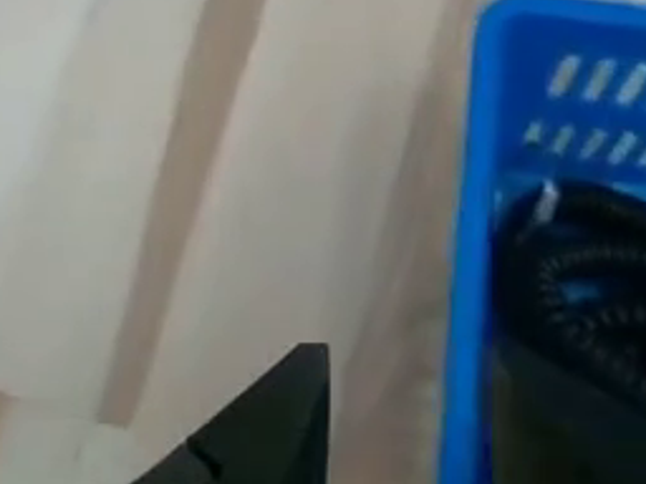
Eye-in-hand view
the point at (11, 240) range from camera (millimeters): 196
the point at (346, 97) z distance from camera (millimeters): 205
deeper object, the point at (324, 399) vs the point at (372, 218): point at (372, 218)
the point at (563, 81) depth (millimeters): 164
